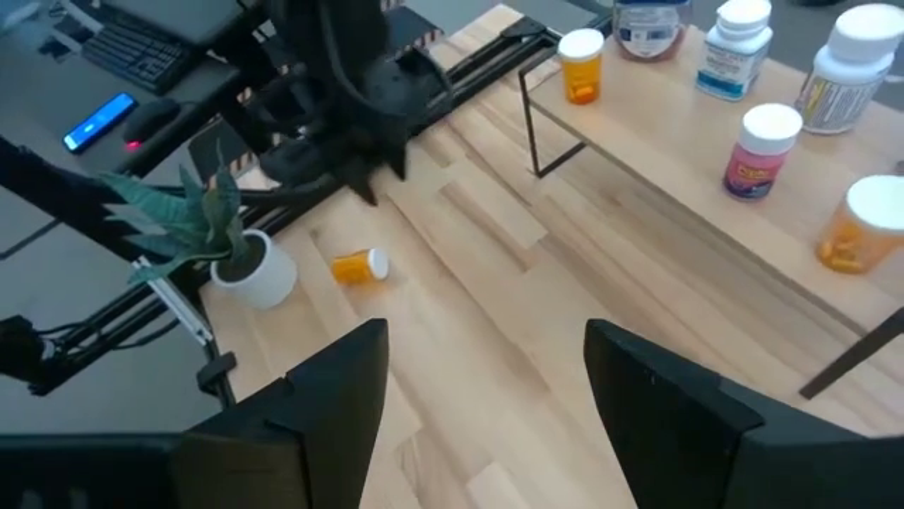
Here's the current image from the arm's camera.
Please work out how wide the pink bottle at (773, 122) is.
Roughly 3.8 cm.

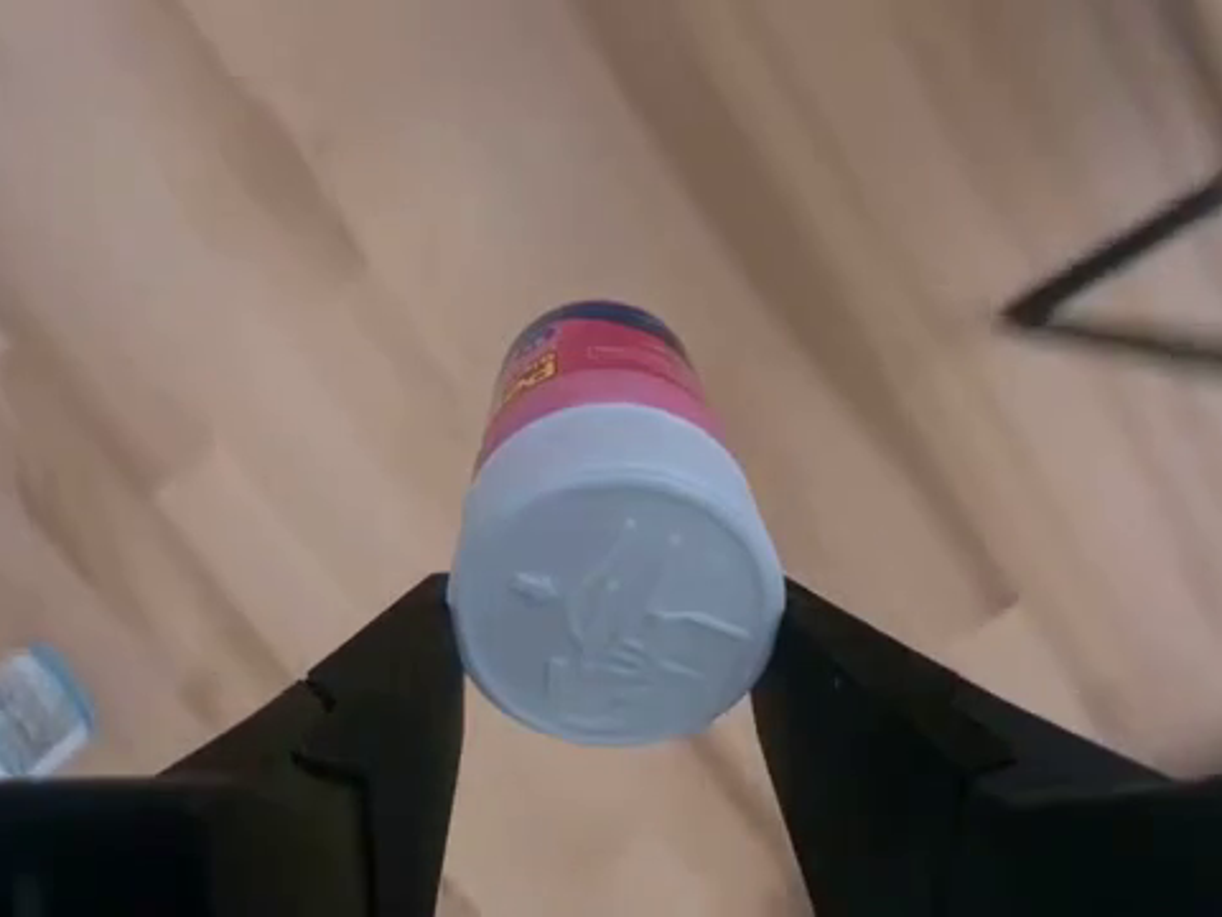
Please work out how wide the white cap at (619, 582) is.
Roughly 3.5 cm.

